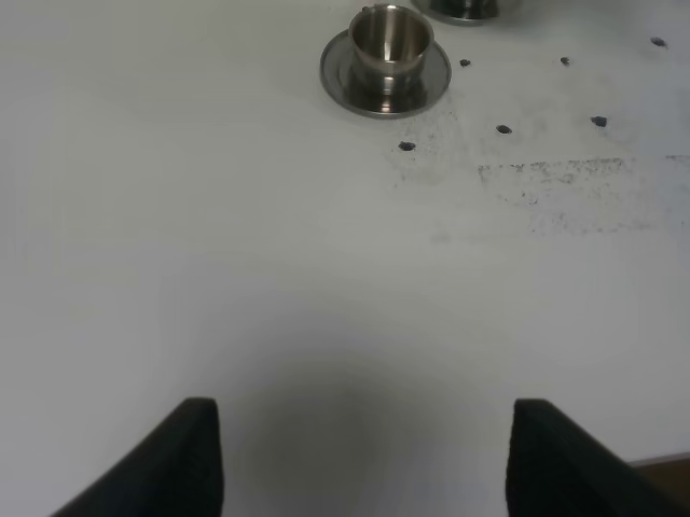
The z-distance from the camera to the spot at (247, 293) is 38 centimetres.
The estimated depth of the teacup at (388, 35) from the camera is 47 centimetres.
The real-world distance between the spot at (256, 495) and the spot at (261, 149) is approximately 22 centimetres.
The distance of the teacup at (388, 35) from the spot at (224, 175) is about 16 centimetres.
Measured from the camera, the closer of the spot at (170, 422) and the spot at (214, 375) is the spot at (170, 422).
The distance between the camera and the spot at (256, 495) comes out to 32 centimetres.
